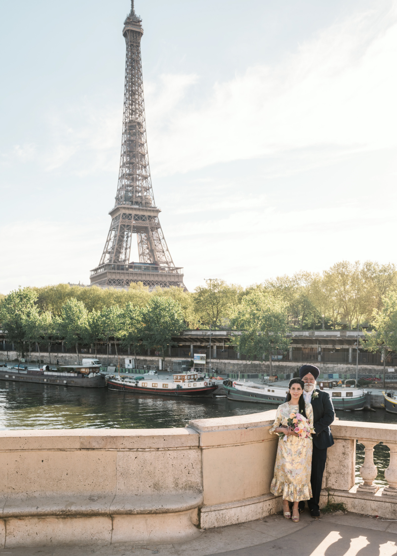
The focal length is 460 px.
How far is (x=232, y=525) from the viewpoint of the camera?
5.98 m

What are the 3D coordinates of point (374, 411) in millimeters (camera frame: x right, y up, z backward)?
(16319, -12372, -42438)

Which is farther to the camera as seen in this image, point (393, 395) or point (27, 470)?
point (393, 395)

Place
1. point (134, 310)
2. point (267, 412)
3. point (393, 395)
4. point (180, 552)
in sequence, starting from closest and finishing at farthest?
point (180, 552), point (267, 412), point (393, 395), point (134, 310)

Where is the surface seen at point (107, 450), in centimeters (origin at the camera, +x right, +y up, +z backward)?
(-113, -214, -568)

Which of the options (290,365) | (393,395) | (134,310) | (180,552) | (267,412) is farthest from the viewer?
(134,310)

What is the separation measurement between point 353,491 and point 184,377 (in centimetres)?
4634

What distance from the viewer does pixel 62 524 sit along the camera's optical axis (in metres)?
5.47

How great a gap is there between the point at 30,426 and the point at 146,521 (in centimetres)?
3426

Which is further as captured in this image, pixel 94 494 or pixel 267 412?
pixel 267 412

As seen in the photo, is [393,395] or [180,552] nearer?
[180,552]

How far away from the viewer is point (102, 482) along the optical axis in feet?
18.7

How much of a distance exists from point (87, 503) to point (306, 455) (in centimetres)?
290

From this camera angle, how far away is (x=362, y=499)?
6469 mm

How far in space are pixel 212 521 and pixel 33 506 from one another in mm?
2226

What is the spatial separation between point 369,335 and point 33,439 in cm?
5270

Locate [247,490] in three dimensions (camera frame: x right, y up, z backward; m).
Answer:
(0.67, -2.86, -6.18)

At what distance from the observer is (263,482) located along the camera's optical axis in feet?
20.8

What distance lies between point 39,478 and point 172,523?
5.64 ft

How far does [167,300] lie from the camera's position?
77.1m

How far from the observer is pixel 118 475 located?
18.7ft

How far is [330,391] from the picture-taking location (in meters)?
42.6

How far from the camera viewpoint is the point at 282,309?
6256 centimetres
